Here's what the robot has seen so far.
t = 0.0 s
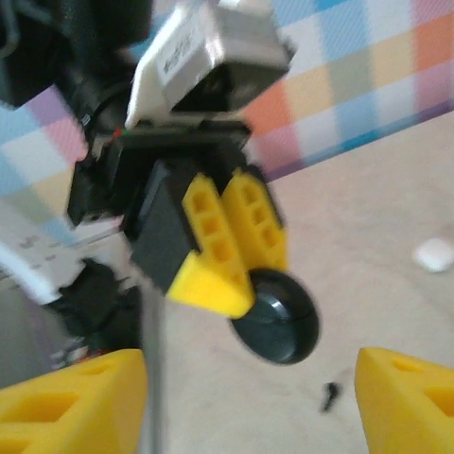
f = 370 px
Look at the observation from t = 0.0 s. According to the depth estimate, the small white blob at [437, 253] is 0.473 metres from the camera.
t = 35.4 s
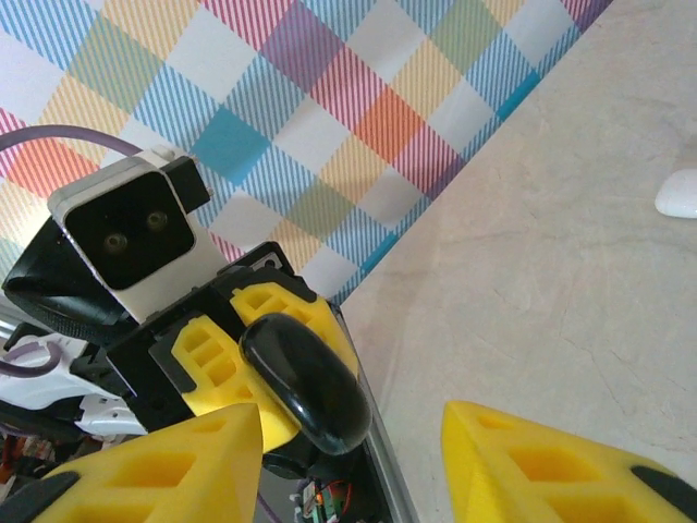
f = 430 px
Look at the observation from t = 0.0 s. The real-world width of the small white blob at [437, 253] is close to 0.050 metres.
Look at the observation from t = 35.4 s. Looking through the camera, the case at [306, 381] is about 0.114 metres away.
